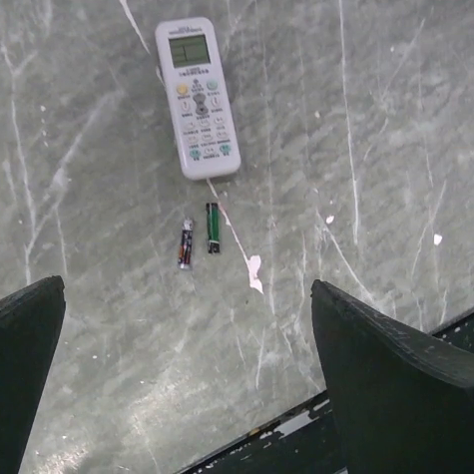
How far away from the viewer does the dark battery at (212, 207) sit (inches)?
14.3 in, roughly.
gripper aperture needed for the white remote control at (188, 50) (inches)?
1.9 in wide.
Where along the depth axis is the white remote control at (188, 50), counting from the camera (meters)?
Depth: 0.352 m.
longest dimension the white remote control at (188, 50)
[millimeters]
Approximately 131 mm.
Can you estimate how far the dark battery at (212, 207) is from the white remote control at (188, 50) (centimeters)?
Roughly 13.0 cm in a straight line.
